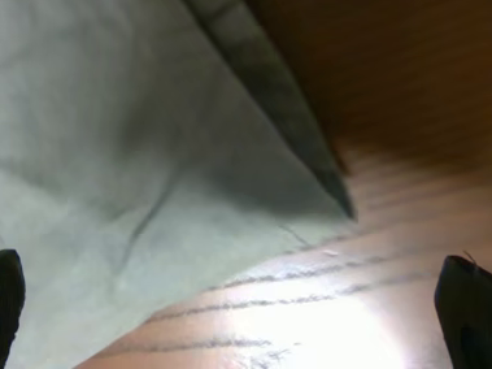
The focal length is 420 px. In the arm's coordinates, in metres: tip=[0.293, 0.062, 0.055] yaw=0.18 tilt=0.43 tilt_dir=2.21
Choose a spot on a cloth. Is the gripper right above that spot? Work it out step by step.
Cloth: at (47, 127)
Spot straight below the gripper: (265, 216)
Offset right in the image ≈ -0.092 m
Offset up in the image ≈ 0.033 m
Image right, in the arm's axes = (cos(yaw), sin(yaw)) = (cos(0.18), sin(0.18)) = (0.984, 0.179)
Image up, in the arm's axes = (-sin(yaw), cos(yaw)) = (-0.179, 0.984)
Move = offset right × image right + offset up × image up = -0.092 × (0.984, 0.179) + 0.033 × (-0.179, 0.984) = (-0.096, 0.016) m
Goal = tip + move = (0.293, 0.062) + (-0.096, 0.016) = (0.197, 0.078) m
Distance to move = √((-0.096)² + 0.016²) = 0.097 m
Lined up (within 0.02 m)? 0.097 ≥ 0.02, so no
